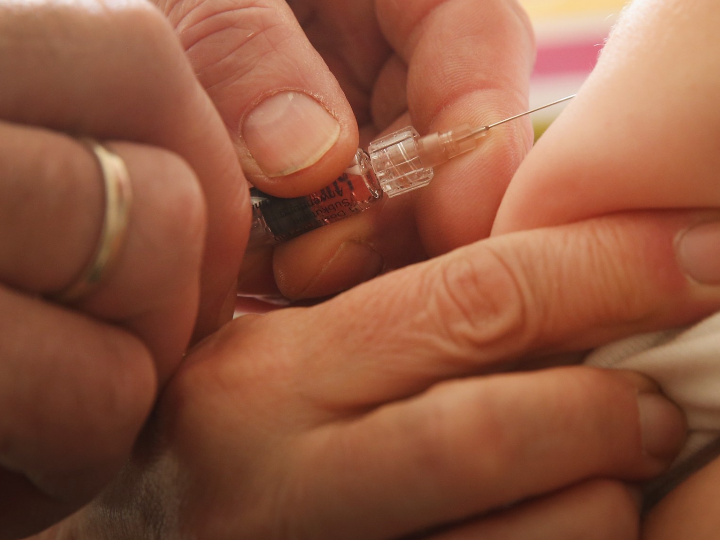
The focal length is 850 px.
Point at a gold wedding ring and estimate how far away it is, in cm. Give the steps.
Position in the image: (108, 224)
Opposite edges: (84, 297), (119, 156)
Size in the image = sqrt((119 - 84)**2 + (297 - 156)**2) = 145 px
True size ~ 2.1 cm
Distance from the camera = focal length * true size / size in the image = 850 * 2.1 / 145 = 12.3 cm
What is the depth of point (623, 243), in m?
0.146
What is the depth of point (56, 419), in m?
0.122
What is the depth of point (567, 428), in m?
0.136
